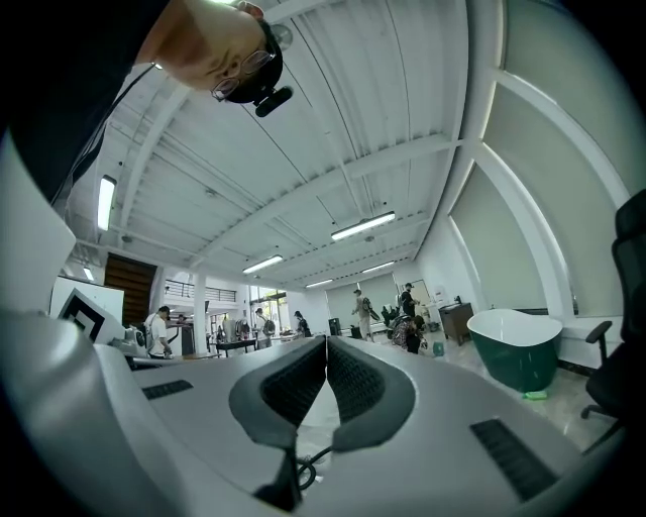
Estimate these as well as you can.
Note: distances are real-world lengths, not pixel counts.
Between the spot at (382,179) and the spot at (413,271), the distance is four hundred three centimetres.
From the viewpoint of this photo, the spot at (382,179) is two hundred eleven centimetres away.
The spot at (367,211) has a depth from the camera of two hundred eighty-six centimetres.
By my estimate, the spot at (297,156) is one hundred fifty-nine centimetres from the camera.
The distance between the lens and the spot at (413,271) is five hundred centimetres.
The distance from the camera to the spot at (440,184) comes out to two hundred seven centimetres.
